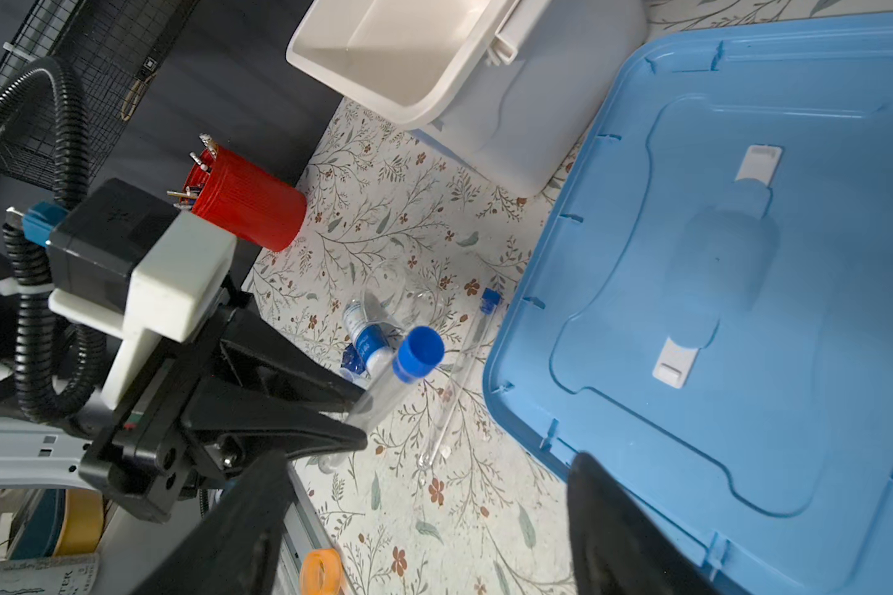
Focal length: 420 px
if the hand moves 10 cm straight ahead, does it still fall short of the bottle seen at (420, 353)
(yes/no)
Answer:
no
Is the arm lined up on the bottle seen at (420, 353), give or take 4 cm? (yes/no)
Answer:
yes
